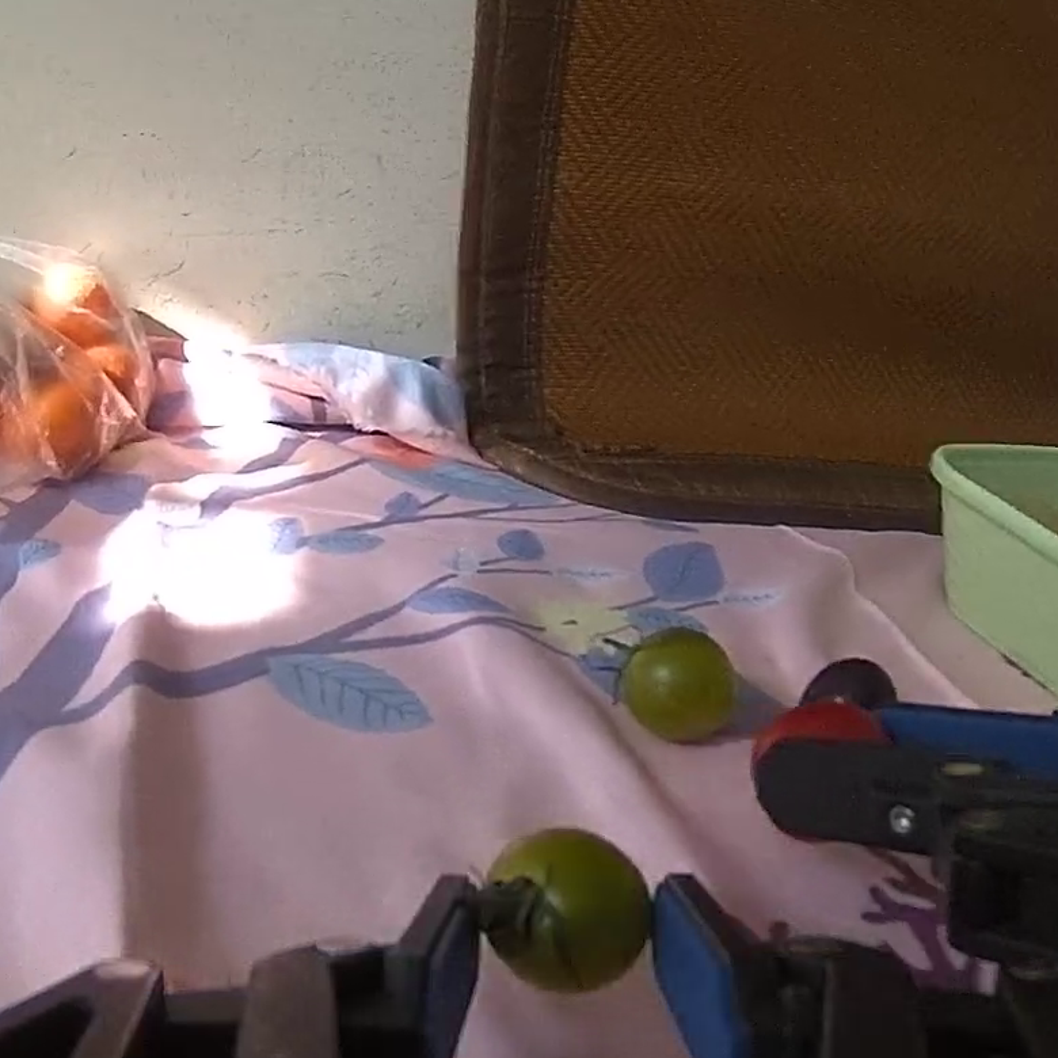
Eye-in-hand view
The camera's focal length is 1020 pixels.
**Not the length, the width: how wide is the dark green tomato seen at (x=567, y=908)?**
about 2.1 cm

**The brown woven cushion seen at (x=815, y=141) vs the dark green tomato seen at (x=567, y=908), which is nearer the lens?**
the dark green tomato

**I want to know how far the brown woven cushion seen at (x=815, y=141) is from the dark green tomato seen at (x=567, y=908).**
about 36.4 cm

